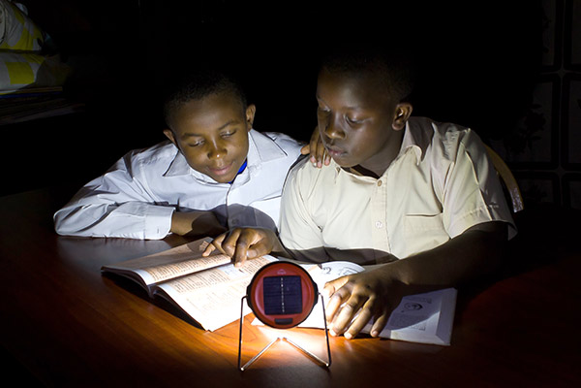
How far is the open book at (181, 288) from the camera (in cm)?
115.6
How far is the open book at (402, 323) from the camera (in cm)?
99.3
